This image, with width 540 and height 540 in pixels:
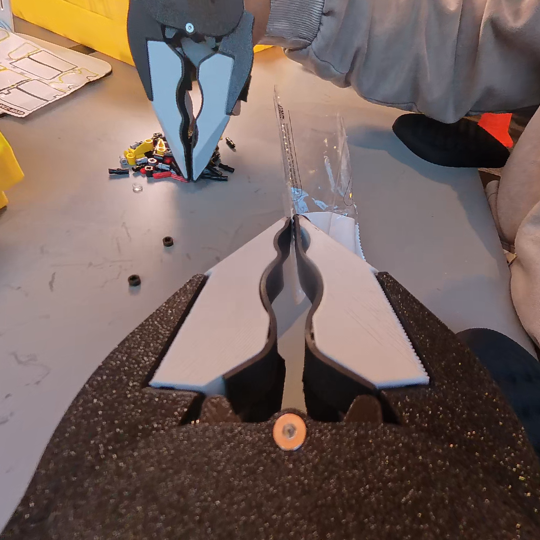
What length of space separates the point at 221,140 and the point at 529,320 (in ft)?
1.15

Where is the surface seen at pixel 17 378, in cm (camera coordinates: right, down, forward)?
(-12.9, 5.5, 16.9)

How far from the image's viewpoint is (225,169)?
0.30m

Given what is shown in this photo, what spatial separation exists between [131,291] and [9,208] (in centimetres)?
12.2

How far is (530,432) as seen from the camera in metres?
0.16

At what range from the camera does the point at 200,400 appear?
0.216 ft

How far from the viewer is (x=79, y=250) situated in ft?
0.72

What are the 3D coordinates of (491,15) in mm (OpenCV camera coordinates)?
(236, -270, 263)

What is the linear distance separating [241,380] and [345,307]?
0.04 m

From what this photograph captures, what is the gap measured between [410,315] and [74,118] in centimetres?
38.2

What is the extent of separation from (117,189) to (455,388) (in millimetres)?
282

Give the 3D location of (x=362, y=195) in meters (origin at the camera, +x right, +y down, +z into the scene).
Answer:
(0.106, -0.084, 0.308)

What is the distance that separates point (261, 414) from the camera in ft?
0.56

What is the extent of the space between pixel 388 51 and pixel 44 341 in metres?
0.41

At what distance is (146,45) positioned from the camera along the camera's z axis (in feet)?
0.70

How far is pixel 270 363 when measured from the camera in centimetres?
7.4

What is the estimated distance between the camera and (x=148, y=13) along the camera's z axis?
204mm

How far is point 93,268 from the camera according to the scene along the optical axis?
0.21 meters
